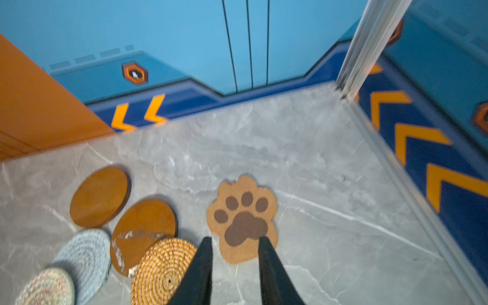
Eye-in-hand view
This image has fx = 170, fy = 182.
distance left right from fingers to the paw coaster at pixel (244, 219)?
right by 0.5 inches
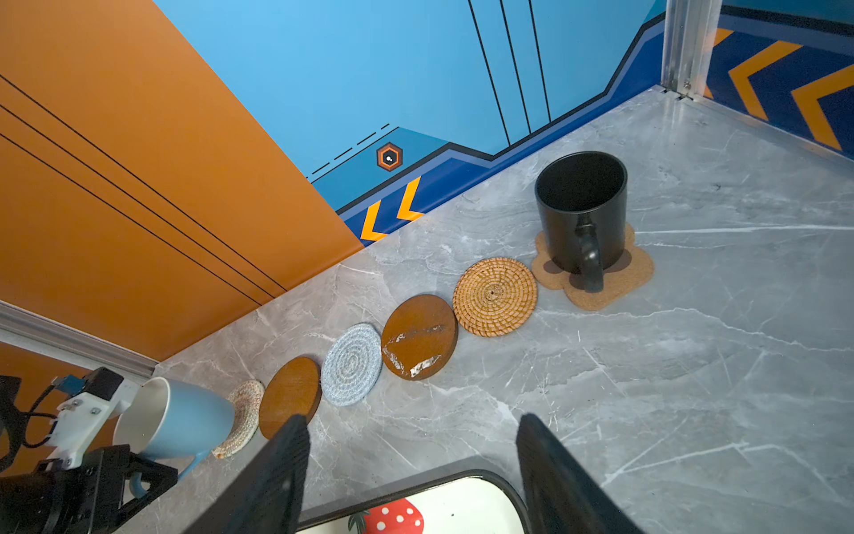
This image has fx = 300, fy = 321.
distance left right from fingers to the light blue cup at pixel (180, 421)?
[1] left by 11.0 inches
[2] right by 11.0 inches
1
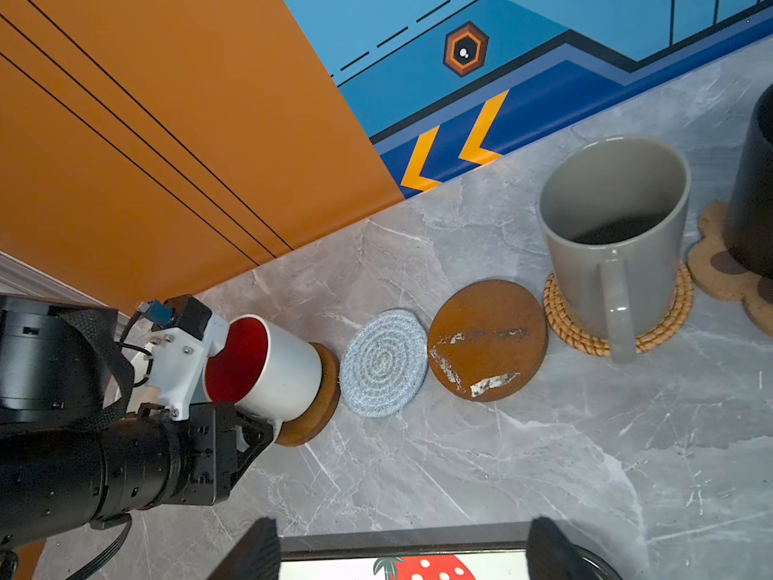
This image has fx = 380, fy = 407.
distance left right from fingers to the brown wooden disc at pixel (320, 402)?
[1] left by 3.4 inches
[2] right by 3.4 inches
1
